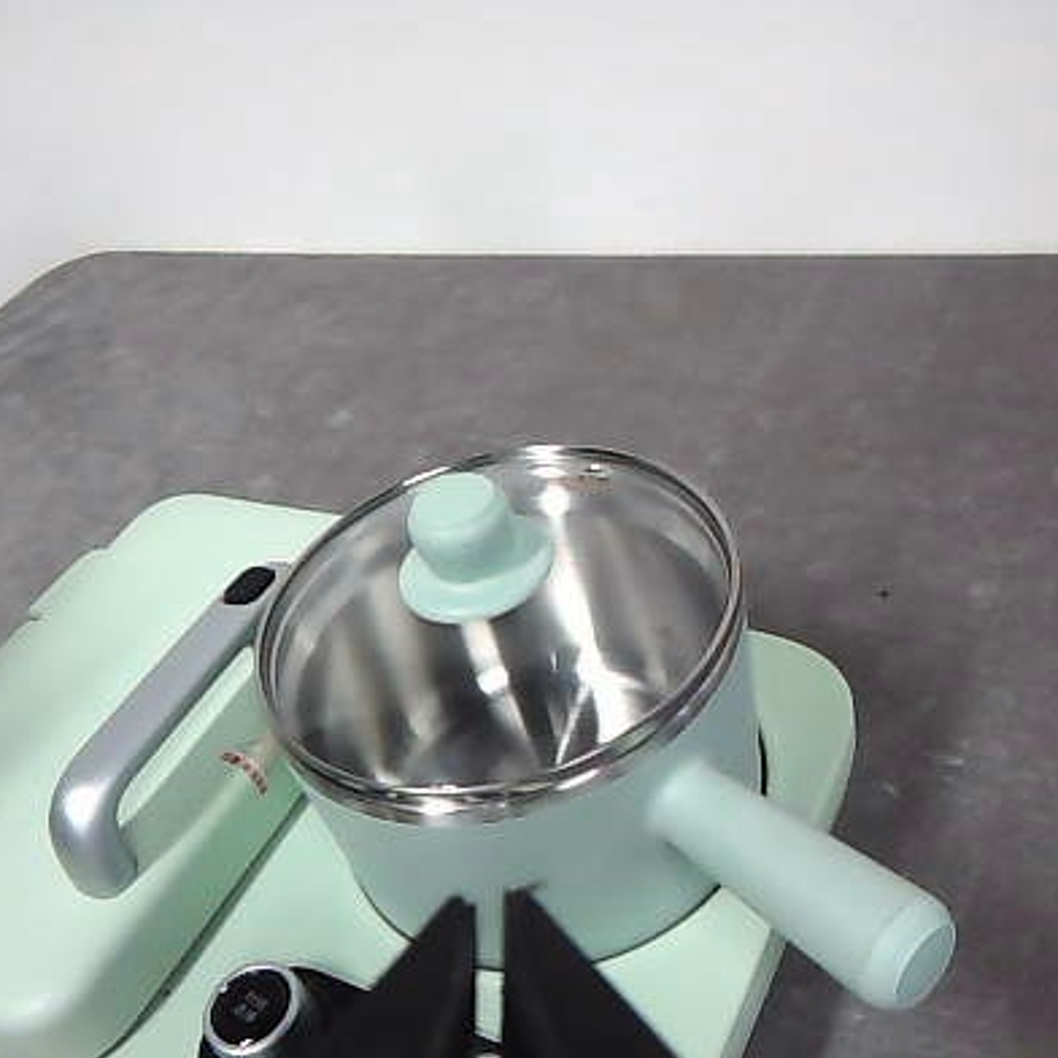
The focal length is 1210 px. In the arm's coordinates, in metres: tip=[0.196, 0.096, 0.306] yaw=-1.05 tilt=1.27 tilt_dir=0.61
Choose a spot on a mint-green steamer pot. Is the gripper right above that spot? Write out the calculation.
Mint-green steamer pot: pixel (530, 824)
Spot straight below the gripper: below the picture
Error right in the picture ≈ -0.031 m
Error up in the picture ≈ 0.153 m
Picture right, in the arm's axes = (cos(yaw), sin(yaw)) = (cos(-1.05), sin(-1.05)) = (0.498, -0.867)
Picture up, in the arm's axes = (-sin(yaw), cos(yaw)) = (0.867, 0.498)
Move = error right * picture right + error up * picture up = -0.031 * (0.498, -0.867) + 0.153 * (0.867, 0.498) = (0.117, 0.103) m
Goal = tip + move = (0.196, 0.096) + (0.117, 0.103) = (0.313, 0.199) m
Length of the move = sqrt(0.117^2 + 0.103^2) = 0.156 m
Lined up (within 0.02 m)? 0.156 >= 0.02, so no
